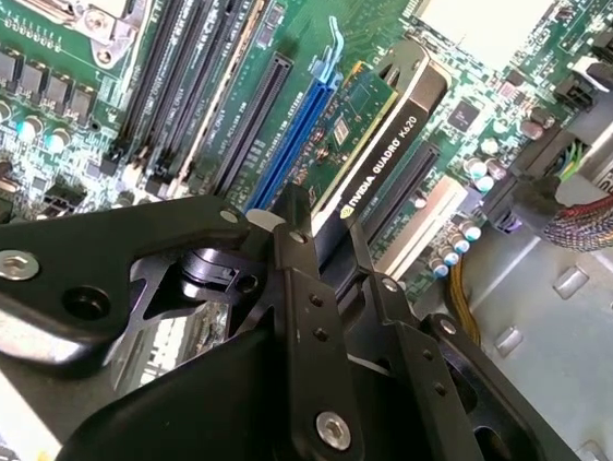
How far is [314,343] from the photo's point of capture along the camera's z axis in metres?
0.079

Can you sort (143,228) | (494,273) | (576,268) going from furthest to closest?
(494,273) → (576,268) → (143,228)

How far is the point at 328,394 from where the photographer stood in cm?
6.9

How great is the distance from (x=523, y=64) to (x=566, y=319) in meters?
0.113

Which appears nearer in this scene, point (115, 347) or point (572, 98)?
point (115, 347)

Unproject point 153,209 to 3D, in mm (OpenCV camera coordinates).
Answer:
(-34, -5, 95)

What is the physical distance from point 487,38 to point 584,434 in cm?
16.0

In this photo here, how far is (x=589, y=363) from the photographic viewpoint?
0.537 ft

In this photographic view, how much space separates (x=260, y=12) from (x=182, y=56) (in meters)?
0.037

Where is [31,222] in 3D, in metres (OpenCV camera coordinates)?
(-0.048, -0.001, 0.073)

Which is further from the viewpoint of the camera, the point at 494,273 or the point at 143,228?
the point at 494,273

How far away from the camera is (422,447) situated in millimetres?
70

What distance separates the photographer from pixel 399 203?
0.708 ft

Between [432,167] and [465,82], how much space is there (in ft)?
0.133

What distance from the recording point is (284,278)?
0.095m

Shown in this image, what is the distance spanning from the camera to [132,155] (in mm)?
192

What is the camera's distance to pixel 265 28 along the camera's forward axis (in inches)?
7.11

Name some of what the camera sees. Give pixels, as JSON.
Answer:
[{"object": "gpu", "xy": [382, 156]}]
